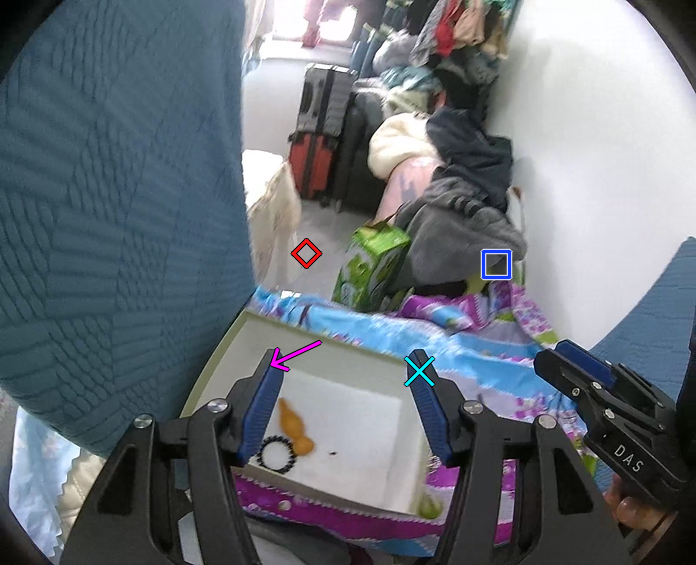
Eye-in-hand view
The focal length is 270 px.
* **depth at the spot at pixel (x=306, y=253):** 1.266 m.
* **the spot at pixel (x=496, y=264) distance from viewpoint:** 0.653 m.
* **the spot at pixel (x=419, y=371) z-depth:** 0.100 m.
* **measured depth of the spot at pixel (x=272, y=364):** 0.105 m.
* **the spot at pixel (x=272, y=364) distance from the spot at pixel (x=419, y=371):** 0.060 m.
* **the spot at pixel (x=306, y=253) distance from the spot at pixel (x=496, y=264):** 0.866 m.
